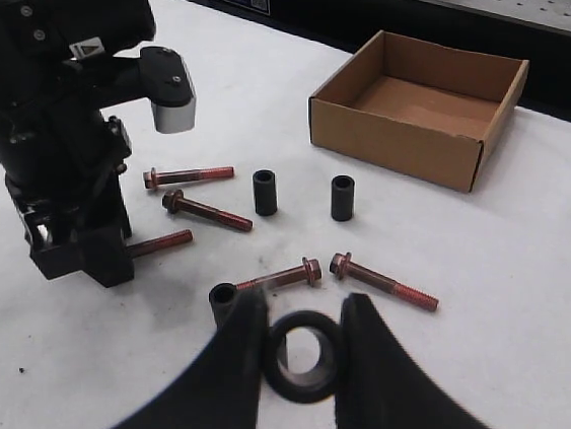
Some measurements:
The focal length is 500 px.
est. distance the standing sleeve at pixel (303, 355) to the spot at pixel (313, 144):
0.21 m
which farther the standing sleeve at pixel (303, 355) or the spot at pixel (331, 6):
the spot at pixel (331, 6)
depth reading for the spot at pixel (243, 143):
0.45 m
